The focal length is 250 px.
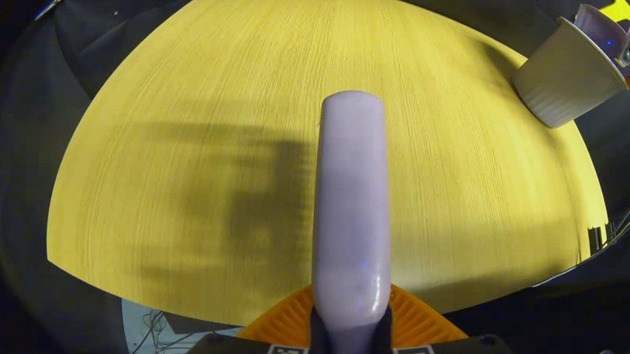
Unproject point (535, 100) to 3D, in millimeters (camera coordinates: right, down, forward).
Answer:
(420, -172, 314)

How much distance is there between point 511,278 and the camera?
20.9 cm

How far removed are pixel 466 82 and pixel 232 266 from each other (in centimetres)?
44.4

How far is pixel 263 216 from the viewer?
0.676ft

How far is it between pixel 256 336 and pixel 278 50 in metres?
0.34

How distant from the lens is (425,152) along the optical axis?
0.26m

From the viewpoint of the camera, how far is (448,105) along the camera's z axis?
300 millimetres

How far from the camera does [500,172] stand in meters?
0.27

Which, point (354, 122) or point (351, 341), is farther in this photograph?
point (354, 122)

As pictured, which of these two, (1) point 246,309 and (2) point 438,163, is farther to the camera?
(2) point 438,163

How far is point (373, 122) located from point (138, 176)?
8.77 inches

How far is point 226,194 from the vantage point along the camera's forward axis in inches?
8.21

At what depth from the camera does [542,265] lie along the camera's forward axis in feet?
0.72

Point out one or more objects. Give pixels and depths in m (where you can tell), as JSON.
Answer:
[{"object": "small broom", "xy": [351, 200], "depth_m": 0.105}, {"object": "bin", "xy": [562, 80]}, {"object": "yellow desktop", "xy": [201, 122], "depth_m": 0.232}, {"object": "dustpan", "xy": [603, 31]}]

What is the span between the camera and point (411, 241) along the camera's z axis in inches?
8.50

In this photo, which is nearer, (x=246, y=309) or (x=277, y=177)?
(x=246, y=309)

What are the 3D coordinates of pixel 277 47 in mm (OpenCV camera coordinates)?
(-57, -197, 291)

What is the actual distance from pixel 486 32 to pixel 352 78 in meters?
0.56
